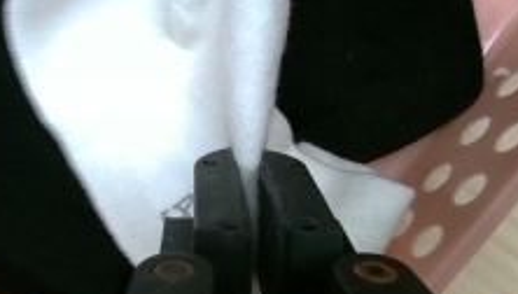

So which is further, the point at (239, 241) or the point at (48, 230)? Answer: The point at (48, 230).
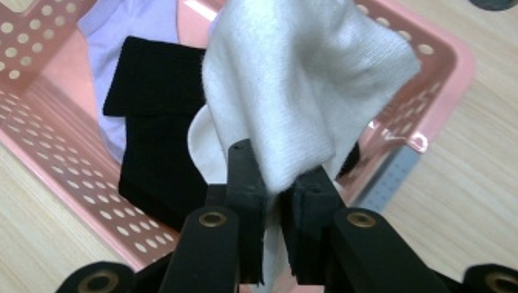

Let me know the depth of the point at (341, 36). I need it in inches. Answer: Approximately 3.8 in.
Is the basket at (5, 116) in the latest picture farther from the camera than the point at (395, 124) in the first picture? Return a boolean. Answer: True
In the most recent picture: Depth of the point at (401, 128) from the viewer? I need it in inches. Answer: Approximately 8.2 in.
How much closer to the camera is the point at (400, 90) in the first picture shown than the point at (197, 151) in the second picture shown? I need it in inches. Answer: 3.8 in.
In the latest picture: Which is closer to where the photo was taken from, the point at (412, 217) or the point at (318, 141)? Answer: The point at (318, 141).
